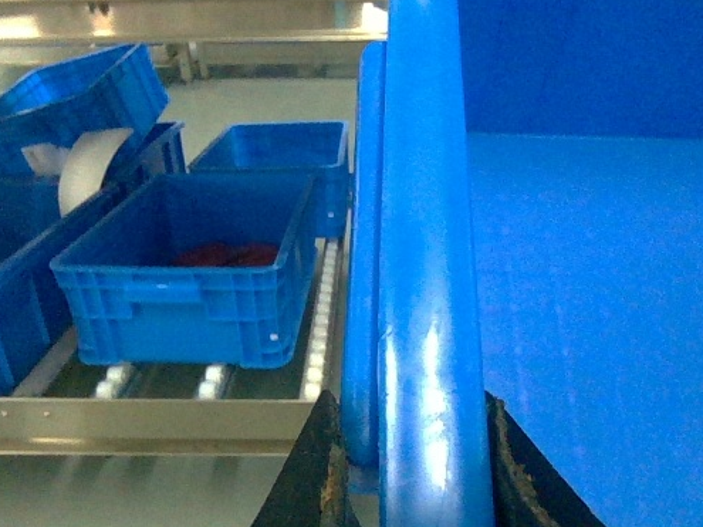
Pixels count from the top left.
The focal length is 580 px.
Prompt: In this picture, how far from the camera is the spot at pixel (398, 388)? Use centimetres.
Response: 8.3 cm.

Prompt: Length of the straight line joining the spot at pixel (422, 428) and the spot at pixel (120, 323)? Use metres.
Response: 0.801 m.

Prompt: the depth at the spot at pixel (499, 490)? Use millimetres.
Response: 80 mm.

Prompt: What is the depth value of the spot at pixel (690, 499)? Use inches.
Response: 8.7 in.

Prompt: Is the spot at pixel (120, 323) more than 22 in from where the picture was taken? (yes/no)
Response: Yes.

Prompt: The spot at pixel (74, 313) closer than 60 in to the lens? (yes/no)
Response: Yes.

